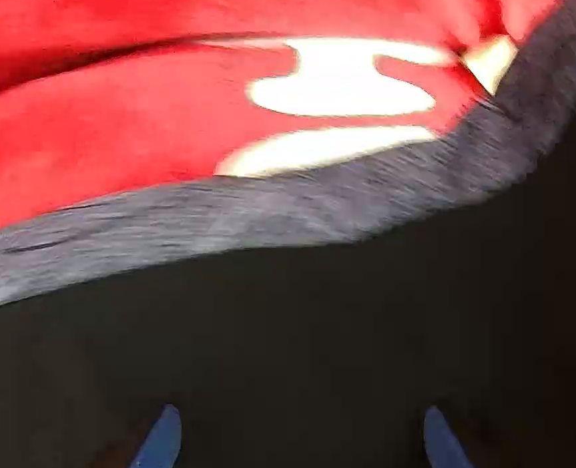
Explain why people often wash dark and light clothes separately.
Dye from dark clothes can run and stain the light ones.
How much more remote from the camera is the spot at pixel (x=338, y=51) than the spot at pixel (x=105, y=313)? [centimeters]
7.7
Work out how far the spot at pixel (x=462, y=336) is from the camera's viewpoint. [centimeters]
14.1
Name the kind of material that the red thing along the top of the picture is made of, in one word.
fabric
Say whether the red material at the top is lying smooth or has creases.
it has creases
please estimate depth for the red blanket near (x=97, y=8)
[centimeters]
16.2
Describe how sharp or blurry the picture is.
blurry and smeared
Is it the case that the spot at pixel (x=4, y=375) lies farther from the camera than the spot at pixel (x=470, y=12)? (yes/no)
No.
